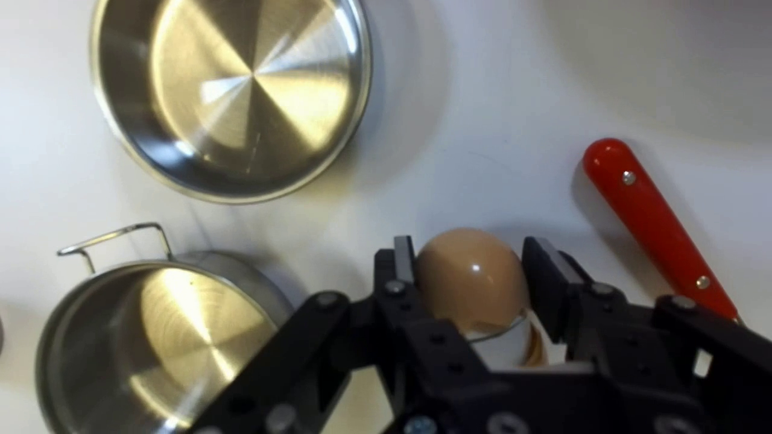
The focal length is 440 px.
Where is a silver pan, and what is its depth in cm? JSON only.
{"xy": [231, 77], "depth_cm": 17.6}
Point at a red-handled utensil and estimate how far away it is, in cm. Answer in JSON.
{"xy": [615, 170], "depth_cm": 16.4}
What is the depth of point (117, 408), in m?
0.197
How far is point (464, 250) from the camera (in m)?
0.159
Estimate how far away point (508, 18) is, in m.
0.170
